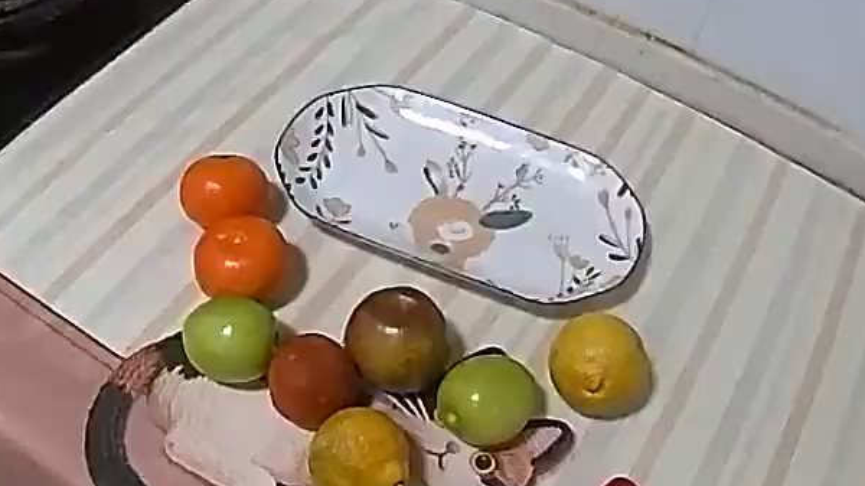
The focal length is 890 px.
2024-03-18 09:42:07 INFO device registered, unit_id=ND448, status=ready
Operator: How long is the empty oval plate at (460, 198) in actual size (cm)?
Robot: Approximately 29 centimeters.
Operator: Estimate, in the real 3D scene, the distance from the empty oval plate at (460, 198) to the desk at (835, 356). (Unit: cm)
Robot: Approximately 31 centimeters.
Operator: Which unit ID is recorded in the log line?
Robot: The recorded unit ID is ND448.
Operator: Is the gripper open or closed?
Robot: No gripper is clearly visible.
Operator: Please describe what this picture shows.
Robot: The picture shows an empty oval plate with a floral pattern on a striped surface, with several orange, green, yellow and brownish round fruits beside it and a cat design beneath some of them.
